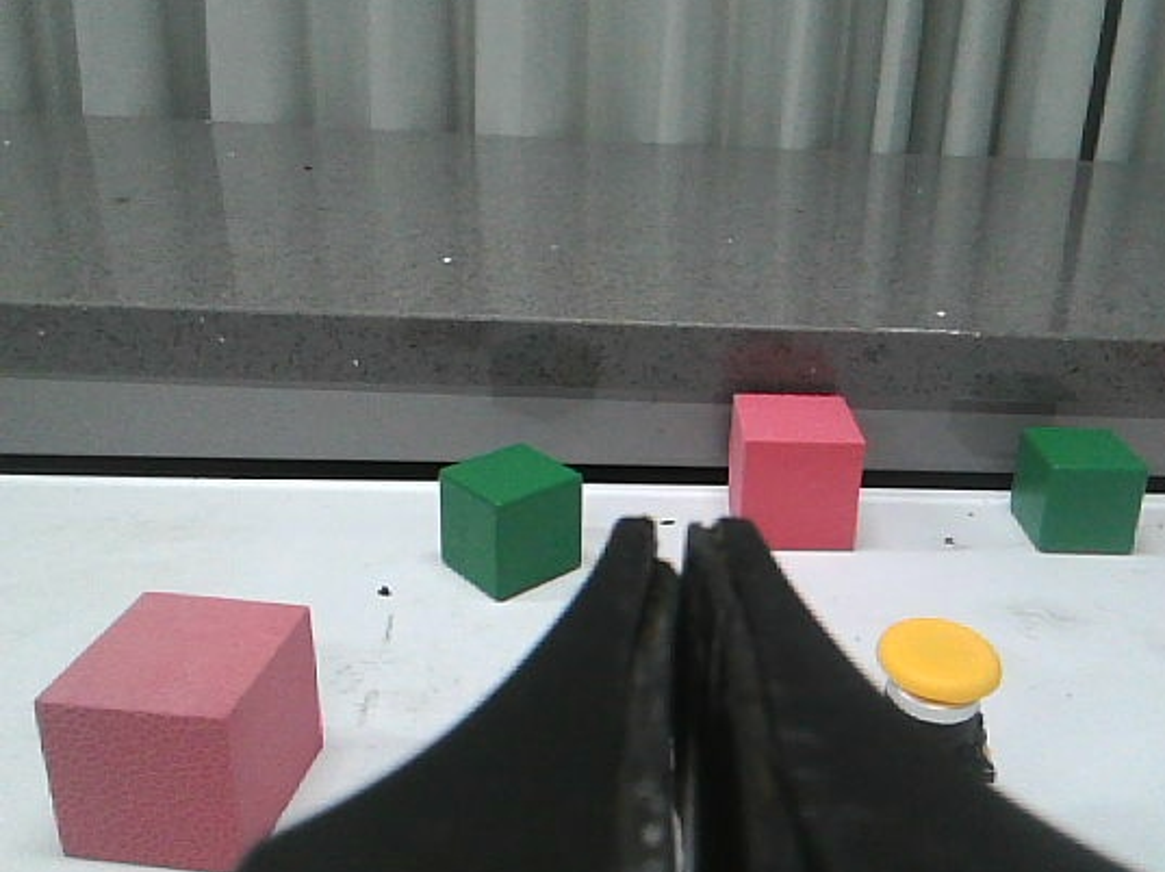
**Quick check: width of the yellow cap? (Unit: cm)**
3.6 cm

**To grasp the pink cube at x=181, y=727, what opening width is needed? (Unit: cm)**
8.9 cm

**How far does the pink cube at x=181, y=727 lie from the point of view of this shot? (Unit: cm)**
31.2 cm

